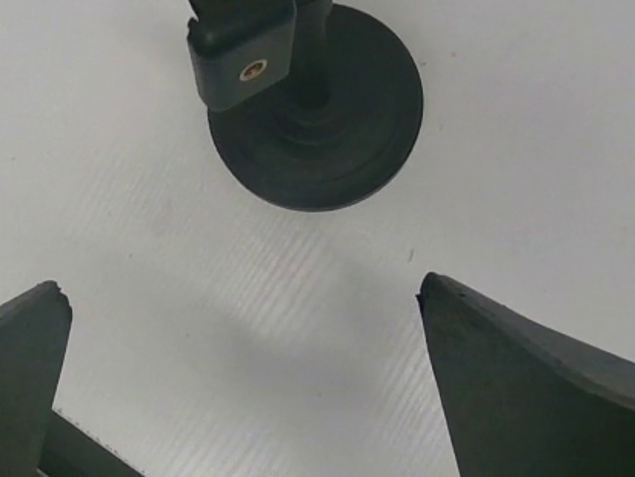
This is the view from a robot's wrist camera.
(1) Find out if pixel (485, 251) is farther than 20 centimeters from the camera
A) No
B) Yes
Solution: B
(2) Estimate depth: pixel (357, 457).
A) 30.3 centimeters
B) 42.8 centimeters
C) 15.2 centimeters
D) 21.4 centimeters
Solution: A
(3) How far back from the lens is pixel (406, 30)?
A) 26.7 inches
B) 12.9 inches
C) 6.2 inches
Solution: B
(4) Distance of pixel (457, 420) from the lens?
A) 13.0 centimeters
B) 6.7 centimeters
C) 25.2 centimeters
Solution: A
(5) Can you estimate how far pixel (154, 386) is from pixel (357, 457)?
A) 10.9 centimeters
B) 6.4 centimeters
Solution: A
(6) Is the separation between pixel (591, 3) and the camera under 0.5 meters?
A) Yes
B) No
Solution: A
